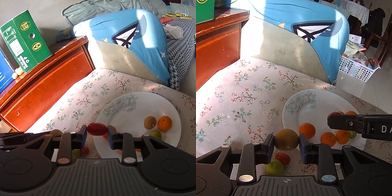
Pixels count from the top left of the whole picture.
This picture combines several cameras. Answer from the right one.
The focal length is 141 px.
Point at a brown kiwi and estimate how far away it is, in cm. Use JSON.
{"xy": [287, 139], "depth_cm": 13.8}
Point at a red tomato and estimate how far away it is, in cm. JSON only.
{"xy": [283, 158], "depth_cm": 22.4}
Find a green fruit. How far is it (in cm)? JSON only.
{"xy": [274, 167], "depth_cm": 19.9}
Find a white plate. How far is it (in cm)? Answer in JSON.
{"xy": [306, 105], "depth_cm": 33.3}
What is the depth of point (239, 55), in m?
0.441
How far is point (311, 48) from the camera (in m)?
0.365
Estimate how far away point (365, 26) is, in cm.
184.9
